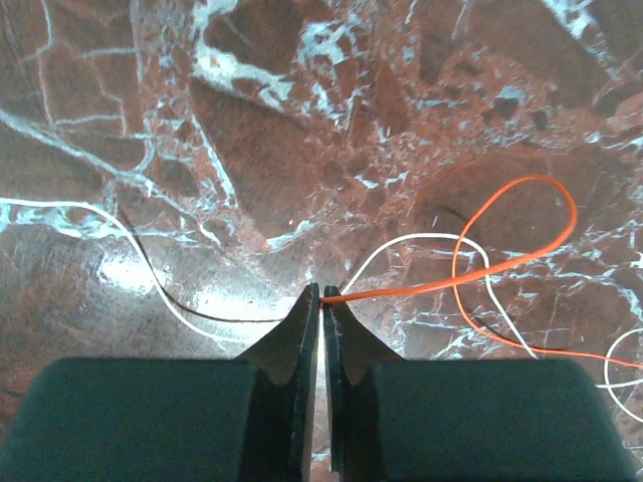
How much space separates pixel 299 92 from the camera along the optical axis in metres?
0.212

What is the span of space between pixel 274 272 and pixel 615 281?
26.4cm

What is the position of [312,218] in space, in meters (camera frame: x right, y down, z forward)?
(-0.006, -0.014, 0.236)

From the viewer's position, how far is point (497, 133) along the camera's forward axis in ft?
0.795

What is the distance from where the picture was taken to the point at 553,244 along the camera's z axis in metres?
0.278

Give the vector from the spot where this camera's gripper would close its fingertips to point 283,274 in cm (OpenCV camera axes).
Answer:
(-1.8, 0.2, 9.5)

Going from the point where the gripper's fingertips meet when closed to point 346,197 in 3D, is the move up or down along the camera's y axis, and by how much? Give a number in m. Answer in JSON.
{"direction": "up", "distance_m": 0.045}

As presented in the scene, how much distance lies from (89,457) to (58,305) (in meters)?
0.236

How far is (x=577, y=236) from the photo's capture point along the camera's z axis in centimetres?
28.0

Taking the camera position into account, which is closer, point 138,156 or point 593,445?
point 593,445

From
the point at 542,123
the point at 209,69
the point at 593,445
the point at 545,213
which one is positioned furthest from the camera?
the point at 545,213

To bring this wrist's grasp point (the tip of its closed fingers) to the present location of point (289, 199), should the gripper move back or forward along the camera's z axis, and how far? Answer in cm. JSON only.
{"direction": "forward", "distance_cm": 8.0}

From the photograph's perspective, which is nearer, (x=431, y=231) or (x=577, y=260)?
(x=431, y=231)

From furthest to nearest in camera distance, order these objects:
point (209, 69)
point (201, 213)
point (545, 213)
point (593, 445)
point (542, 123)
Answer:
point (545, 213), point (542, 123), point (201, 213), point (209, 69), point (593, 445)

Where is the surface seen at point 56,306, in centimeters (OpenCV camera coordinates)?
(-15.3, 3.7, 22.3)

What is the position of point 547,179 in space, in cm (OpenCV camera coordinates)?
(15.0, -4.2, 26.0)

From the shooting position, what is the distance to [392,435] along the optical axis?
3.0 cm

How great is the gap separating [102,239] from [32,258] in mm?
38

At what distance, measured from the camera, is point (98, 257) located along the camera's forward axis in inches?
8.62

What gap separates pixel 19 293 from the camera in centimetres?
21.7

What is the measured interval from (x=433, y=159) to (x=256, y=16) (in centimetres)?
12.6

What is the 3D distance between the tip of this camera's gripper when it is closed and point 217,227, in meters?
0.098

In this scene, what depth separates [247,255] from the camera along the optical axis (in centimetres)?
23.6

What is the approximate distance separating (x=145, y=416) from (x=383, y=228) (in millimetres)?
224

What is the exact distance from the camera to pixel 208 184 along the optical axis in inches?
8.58

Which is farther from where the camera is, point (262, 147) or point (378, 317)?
point (378, 317)

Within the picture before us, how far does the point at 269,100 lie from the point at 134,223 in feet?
0.330
